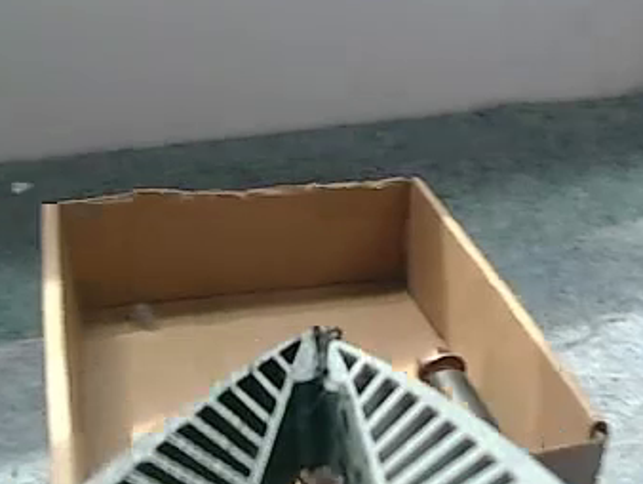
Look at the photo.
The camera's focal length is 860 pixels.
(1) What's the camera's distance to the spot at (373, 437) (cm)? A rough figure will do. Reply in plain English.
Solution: The camera sees the spot at (373, 437) at a depth of 11cm.
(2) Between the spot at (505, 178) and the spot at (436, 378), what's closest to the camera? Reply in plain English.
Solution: Looking at the spot at (505, 178) and the spot at (436, 378), what sits nearer the lens is the spot at (436, 378).
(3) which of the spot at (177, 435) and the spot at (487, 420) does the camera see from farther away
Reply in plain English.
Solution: Of the spot at (177, 435) and the spot at (487, 420), the one farther from the camera is the spot at (487, 420).
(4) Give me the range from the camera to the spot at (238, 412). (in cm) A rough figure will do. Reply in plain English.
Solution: The spot at (238, 412) has a depth from the camera of 11cm.
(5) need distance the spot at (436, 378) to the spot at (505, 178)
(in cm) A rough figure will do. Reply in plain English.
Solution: The distance separating the spot at (436, 378) and the spot at (505, 178) is roughly 20cm.
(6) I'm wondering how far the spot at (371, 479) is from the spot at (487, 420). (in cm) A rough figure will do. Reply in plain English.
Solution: The direct distance between the spot at (487, 420) and the spot at (371, 479) works out to 20cm.
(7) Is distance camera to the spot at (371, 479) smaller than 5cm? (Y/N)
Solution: N
